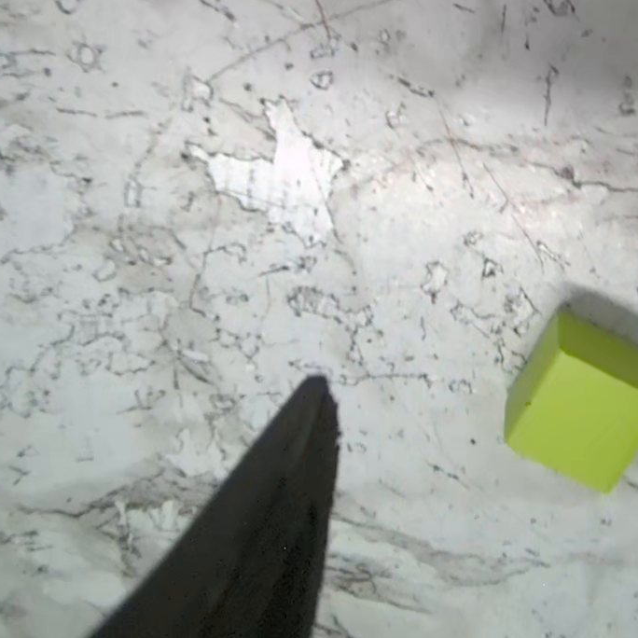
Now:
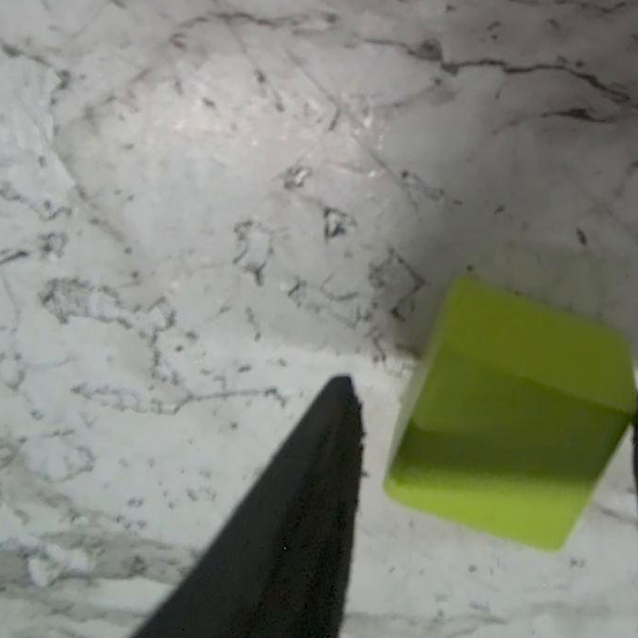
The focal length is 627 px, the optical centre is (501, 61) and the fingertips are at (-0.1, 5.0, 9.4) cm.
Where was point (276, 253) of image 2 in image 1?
[448, 284]
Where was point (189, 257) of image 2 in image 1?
[392, 281]
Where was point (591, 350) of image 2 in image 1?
[637, 366]
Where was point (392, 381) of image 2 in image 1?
[504, 376]
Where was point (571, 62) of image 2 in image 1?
out of view
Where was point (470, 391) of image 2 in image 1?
[559, 385]
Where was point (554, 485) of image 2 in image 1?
[612, 447]
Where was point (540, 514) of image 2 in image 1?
[600, 466]
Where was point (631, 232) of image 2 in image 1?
out of view
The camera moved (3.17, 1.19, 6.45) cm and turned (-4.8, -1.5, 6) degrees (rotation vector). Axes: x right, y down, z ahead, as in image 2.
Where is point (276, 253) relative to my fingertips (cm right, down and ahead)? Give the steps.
In image 1: (448, 284)
Lens distortion: small
Corrected for the turn = (448, 284) rotated by (4.8, 1.5, -6) degrees = (486, 230)
Parallax in x = 486 − 276 = 210 px
Pixels from centre = 486 − 501 = -15 px
Depth = (focal length × move right − pixels from centre × move ahead) ÷ parallax = (627 × 3.17 − (-15) × 6.45) ÷ 210 = (1987.59 − (-96.75)) ÷ 210 = 2084.34 ÷ 210 = 9.9 cm
Right of the camera = (x − centre x) × depth ÷ focal length = (276 − 501) × 9.9 ÷ 627 = -3.6 cm
Down from the camera = (y − centre y) × depth ÷ focal length = (253 − 61) × 9.9 ÷ 627 = 3.0 cm
Offset = (right, down, depth) − fingertips = (-3.6, 3.0, 9.9) − (-0.1, 5.0, 9.4) = (-3.5, -2.0, 0.5) cm
Would closing now pinch that exact spot? maybe
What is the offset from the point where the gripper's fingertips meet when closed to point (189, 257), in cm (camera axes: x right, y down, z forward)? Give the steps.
In image 1: (392, 281)
Lens distortion: small
Corrected for the turn = (392, 281) rotated by (4.8, 1.5, -6) degrees = (432, 232)
Parallax in x = 432 − 189 = 243 px
Pixels from centre = 432 − 501 = -69 px
Depth = (focal length × move right − pixels from centre × move ahead) ÷ parallax = (627 × 3.17 − (-69) × 6.45) ÷ 243 = (1987.59 − (-445.05)) ÷ 243 = 2432.64 ÷ 243 = 10.0 cm
Right of the camera ≈ -5.0 cm
Down from the camera ≈ 2.9 cm
Offset = (right, down, depth) − fingertips = (-5.0, 2.9, 10.0) − (-0.1, 5.0, 9.4) = (-4.9, -2.1, 0.6) cm
Would closing now pinch that exact spot? no
